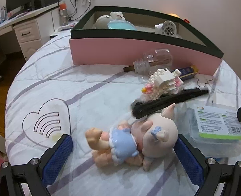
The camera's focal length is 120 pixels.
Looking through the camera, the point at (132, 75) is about 0.174 m away.
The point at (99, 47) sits 0.166 m from the camera.
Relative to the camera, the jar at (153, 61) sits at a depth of 0.171 m.
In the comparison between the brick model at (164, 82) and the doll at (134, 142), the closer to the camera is the doll.
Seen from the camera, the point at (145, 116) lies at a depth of 0.101 m.
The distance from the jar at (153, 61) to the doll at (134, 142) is 0.124 m.
